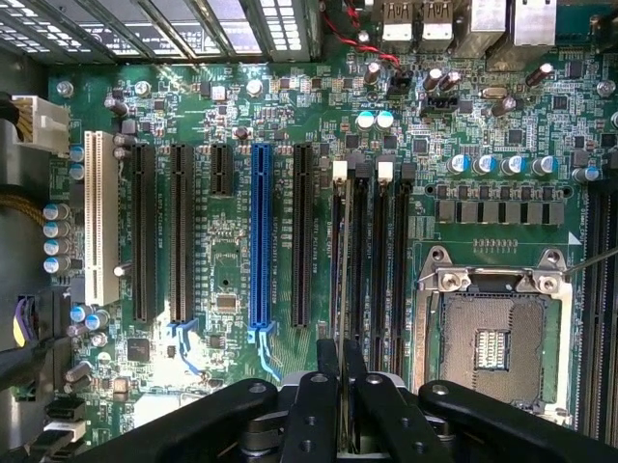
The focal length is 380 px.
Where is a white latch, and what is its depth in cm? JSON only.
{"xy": [340, 172], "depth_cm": 17.3}
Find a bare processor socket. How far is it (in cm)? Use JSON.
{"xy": [492, 338], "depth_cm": 18.8}
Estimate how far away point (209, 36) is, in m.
0.169
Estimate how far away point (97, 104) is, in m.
0.197
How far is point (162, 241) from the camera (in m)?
0.198
